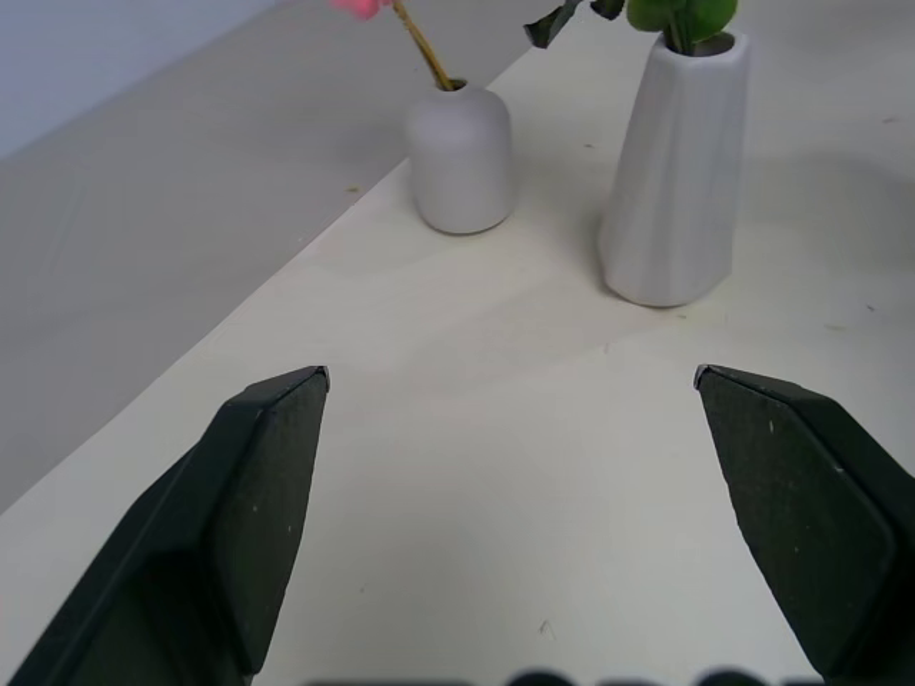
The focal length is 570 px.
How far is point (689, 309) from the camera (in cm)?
33.2
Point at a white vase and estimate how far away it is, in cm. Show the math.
Location: (665, 242)
Edge pixels: (619, 162), (738, 175)
Size in pixels = sqrt((738 - 619)**2 + (175 - 162)**2) = 120 px
True size ~ 5.9 cm
Distance = focal length * true size / size in pixels = 570 * 5.9 / 120 = 28.0 cm
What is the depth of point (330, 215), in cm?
43.1
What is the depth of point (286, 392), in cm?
8.4
